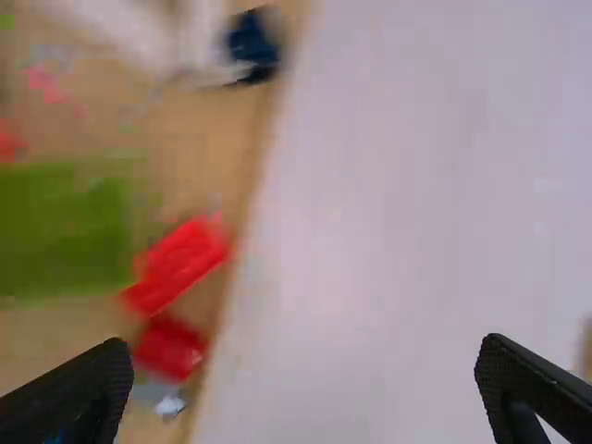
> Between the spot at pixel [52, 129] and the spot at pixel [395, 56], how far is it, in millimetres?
226 mm
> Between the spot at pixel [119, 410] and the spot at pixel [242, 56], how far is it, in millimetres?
189 mm
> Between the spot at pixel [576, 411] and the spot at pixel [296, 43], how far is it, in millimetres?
240 mm
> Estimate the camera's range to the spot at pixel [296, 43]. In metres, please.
0.239 m
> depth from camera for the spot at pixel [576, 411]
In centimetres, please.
6.2 cm
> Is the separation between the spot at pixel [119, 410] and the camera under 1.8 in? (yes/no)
no
